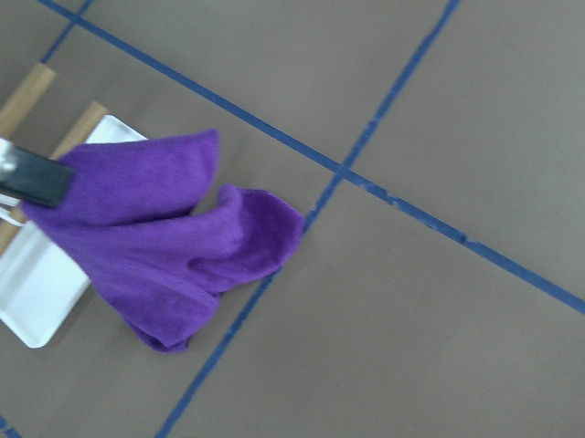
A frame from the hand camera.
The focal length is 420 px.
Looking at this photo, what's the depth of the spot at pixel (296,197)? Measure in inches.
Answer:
16.4 inches.
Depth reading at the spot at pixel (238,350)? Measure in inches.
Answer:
15.6 inches.
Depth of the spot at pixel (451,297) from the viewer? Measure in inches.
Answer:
14.4 inches.
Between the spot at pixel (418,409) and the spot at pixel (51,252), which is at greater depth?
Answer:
The spot at pixel (51,252).
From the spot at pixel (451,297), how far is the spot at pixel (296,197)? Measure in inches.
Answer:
6.6 inches.
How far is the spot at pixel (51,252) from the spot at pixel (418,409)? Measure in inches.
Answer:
15.9 inches.
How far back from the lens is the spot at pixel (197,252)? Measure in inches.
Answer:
14.6 inches.
